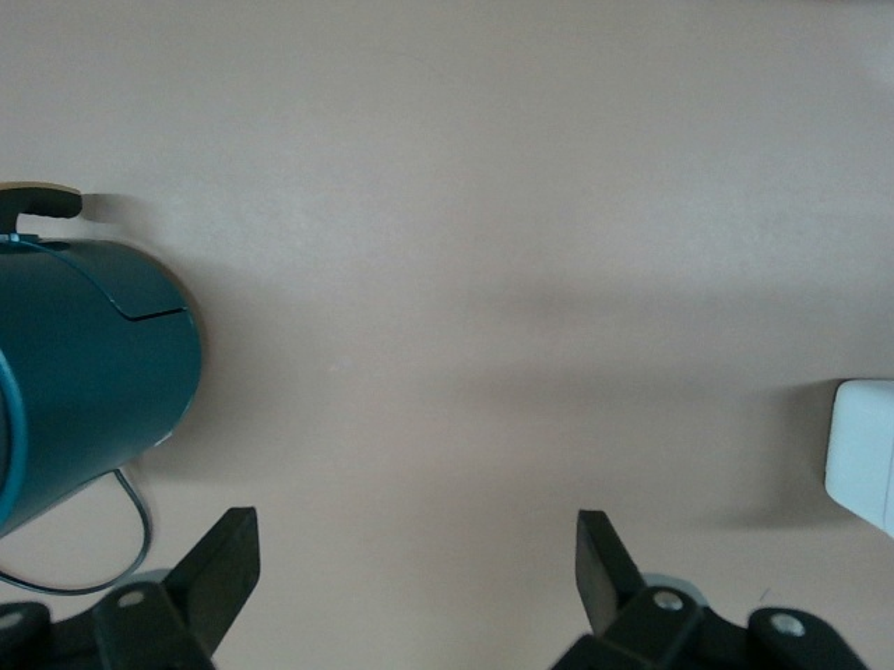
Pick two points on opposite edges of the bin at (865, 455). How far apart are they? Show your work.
Real span ≈ 14.2 cm
Opposite edges: (859, 380), (859, 515)
Apparent span = 515 − 380 = 135 px
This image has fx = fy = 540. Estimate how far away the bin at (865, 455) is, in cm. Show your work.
Distance = focal length × real span / apparent span = 540 × 14.2 / 135 = 56.8 cm
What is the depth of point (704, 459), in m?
0.611
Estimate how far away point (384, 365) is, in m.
0.586
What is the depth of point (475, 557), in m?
0.620
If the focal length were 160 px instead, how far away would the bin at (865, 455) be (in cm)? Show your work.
Distance = focal length × real span / apparent span = 160 × 14.2 / 135 = 16.8 cm
